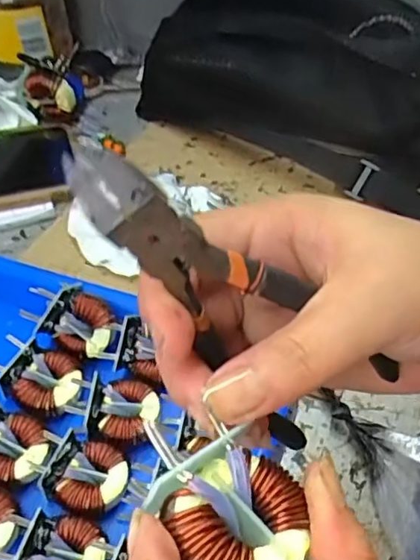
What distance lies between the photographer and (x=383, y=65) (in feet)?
1.494

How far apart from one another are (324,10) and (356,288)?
37.9 cm

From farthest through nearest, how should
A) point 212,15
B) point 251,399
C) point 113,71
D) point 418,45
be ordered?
point 113,71 > point 212,15 > point 418,45 > point 251,399

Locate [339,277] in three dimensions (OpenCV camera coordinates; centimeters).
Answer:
(3.9, -0.1, 17.0)

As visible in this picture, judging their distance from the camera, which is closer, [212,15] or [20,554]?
[20,554]

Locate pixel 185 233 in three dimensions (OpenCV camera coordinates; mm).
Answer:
(-6, -11, 155)

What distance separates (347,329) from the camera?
0.156m

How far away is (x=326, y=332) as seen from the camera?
158 mm

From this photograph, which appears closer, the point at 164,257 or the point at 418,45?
the point at 164,257

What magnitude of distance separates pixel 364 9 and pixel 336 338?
1.305 ft

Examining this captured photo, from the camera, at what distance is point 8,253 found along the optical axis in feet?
1.536

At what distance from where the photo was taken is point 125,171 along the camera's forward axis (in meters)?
0.146

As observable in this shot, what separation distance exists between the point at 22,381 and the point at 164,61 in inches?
12.10

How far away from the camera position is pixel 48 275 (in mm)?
413

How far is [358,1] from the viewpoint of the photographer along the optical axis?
0.472m

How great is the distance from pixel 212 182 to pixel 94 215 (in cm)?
35.8

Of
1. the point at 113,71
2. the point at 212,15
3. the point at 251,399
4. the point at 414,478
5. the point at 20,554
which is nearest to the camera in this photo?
the point at 251,399

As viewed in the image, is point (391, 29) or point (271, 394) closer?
point (271, 394)

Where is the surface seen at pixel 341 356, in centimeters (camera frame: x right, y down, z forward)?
(3.7, 2.2, 15.7)

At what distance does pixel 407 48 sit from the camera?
45.6cm

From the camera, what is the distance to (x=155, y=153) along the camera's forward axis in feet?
1.740

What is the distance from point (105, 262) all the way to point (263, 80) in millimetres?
197

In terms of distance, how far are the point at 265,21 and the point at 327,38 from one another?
5.1cm
